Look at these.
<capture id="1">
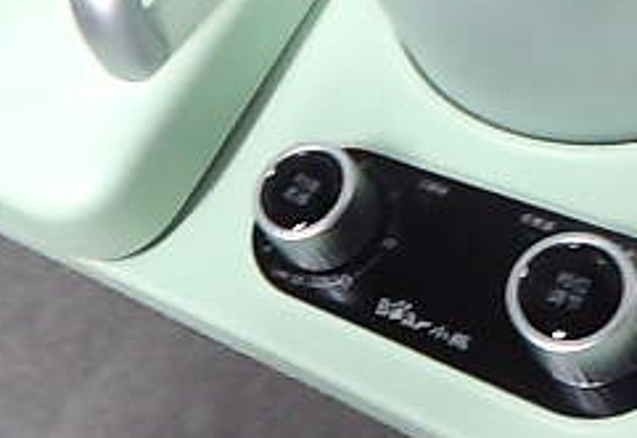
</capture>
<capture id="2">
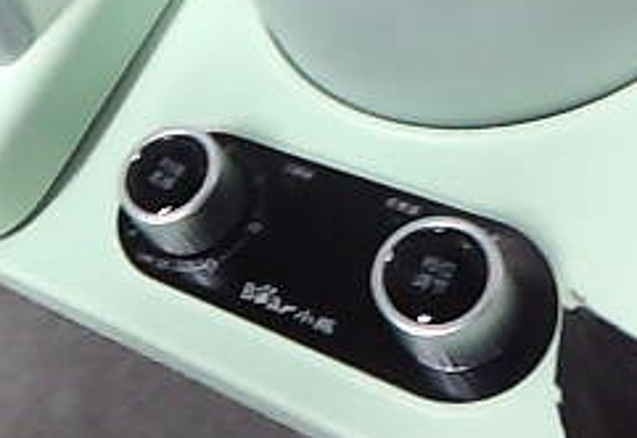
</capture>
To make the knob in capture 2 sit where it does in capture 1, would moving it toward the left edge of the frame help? no
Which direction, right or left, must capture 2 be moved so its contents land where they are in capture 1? right
